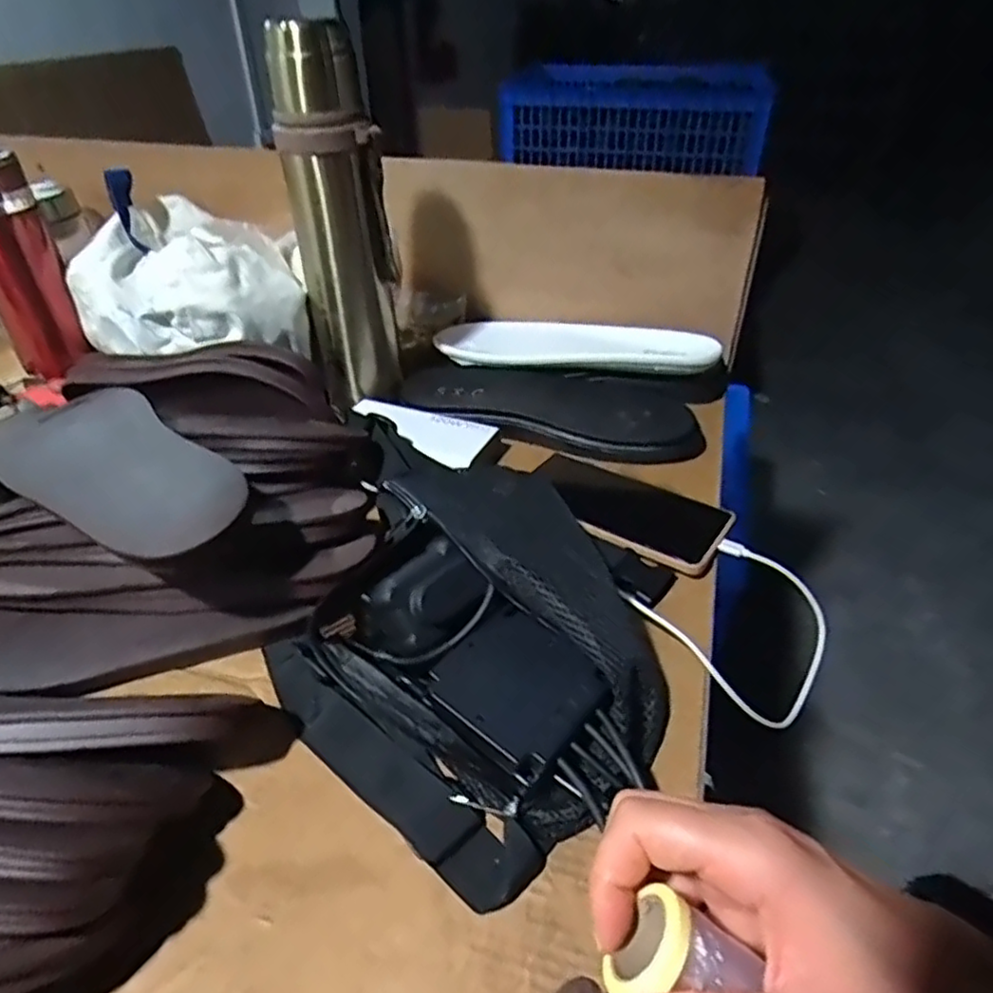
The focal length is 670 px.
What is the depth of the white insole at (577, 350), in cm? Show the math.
Edge pixels: (432, 341), (723, 354)
Actual span: about 29.7 cm
Apparent span = sqrt((723 - 432)^2 + (354 - 341)^2) = 291 px
Depth = focal length * actual span / apparent span = 670 * 29.7 / 291 = 68.4 cm
